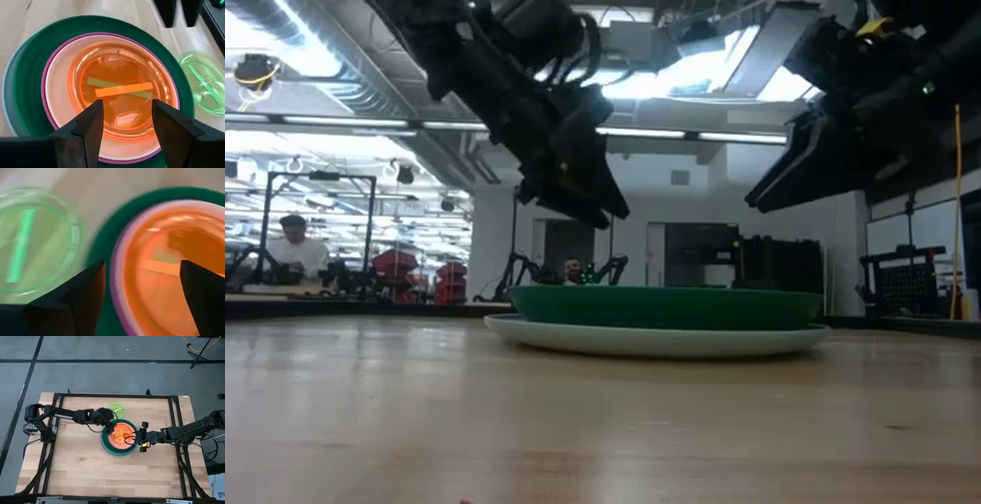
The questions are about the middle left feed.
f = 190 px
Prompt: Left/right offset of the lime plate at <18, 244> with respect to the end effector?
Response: 0.144 m left

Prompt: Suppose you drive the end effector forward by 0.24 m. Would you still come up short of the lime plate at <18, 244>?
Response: No

